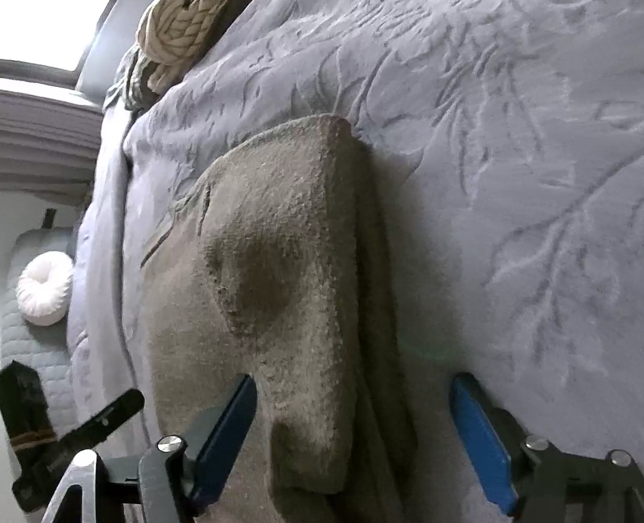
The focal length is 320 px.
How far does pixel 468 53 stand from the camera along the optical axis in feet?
0.356

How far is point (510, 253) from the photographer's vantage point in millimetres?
93

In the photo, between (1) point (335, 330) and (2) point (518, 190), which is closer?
(2) point (518, 190)

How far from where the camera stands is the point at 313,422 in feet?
0.365

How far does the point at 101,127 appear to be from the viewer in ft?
4.948

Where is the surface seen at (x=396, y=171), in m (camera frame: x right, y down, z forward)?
(0.030, -0.038, 0.129)

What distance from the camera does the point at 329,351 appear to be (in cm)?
11.4

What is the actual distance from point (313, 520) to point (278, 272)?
0.107m

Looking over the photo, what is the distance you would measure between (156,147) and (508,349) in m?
0.445

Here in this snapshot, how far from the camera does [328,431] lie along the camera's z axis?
0.105 metres

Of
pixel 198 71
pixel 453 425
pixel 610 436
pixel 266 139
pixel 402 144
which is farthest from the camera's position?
pixel 198 71

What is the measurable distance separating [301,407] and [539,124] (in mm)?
140

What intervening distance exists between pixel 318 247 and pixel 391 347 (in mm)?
48

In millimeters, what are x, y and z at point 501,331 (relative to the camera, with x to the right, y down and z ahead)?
(58, 22, 91)

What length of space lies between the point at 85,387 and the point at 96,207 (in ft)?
2.060

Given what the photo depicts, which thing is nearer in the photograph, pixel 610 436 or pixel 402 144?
pixel 610 436

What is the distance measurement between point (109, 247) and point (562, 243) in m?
0.703

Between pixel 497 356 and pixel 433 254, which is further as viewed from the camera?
pixel 433 254

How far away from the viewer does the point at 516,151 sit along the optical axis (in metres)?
0.094

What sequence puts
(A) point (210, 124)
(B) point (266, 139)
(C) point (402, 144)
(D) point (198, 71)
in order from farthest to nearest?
(D) point (198, 71), (A) point (210, 124), (B) point (266, 139), (C) point (402, 144)

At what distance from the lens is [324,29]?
0.539 feet

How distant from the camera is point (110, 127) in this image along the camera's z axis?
0.879m

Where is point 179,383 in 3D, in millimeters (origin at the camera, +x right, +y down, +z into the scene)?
(-100, 81, 194)
